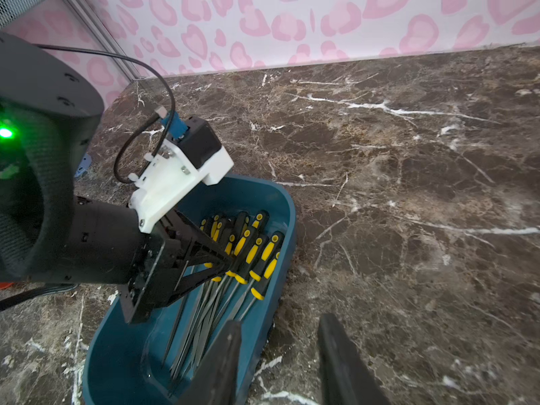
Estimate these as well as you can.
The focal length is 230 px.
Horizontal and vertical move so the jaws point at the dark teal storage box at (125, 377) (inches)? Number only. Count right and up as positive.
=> [-6.0, -6.6]
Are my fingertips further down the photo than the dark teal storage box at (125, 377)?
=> no
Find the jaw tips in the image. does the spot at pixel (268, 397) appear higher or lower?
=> lower
